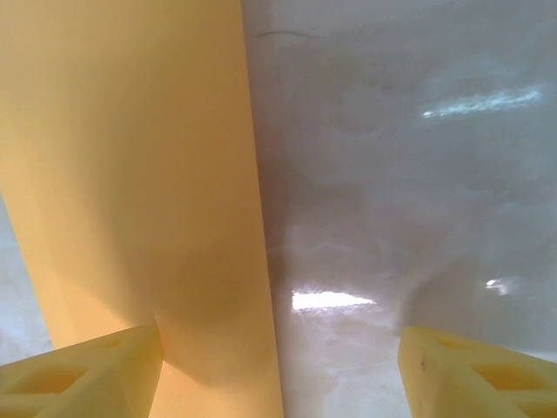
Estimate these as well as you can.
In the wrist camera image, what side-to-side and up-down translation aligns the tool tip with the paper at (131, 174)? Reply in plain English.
The in-plane displacement between the gripper axis and the paper at (131, 174) amounts to 4.1cm left and 4.1cm up.
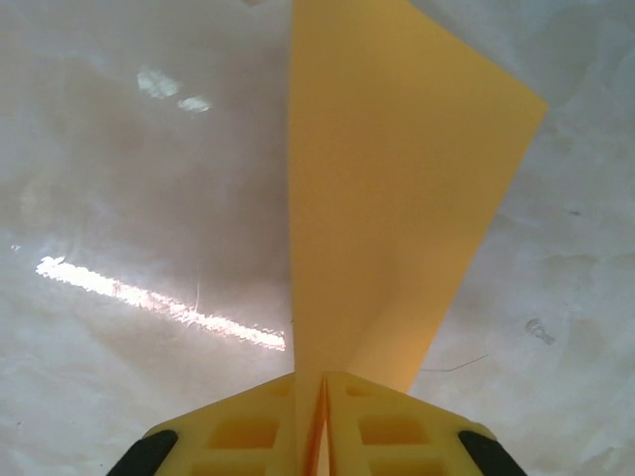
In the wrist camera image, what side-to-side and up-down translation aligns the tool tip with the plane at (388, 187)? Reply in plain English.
The in-plane displacement between the gripper axis and the plane at (388, 187) amounts to 2.0cm right and 3.7cm up.
